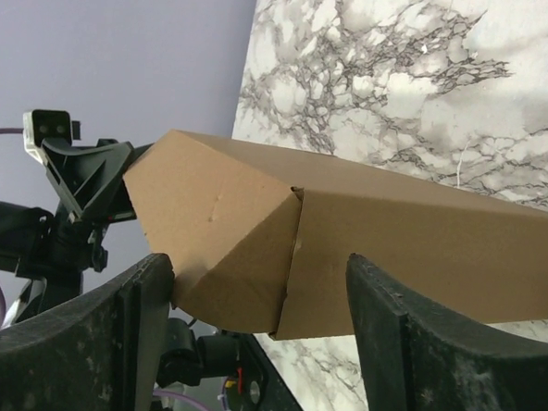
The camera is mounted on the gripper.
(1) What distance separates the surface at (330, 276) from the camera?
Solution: Approx. 150 mm
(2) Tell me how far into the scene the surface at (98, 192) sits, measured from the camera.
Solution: Approx. 369 mm
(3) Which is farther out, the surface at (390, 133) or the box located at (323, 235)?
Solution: The surface at (390, 133)
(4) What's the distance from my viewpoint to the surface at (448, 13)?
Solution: Approx. 324 mm
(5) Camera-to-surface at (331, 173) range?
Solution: Approx. 203 mm
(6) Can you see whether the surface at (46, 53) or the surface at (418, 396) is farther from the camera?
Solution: The surface at (46, 53)
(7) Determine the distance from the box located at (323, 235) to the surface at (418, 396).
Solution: Approx. 75 mm
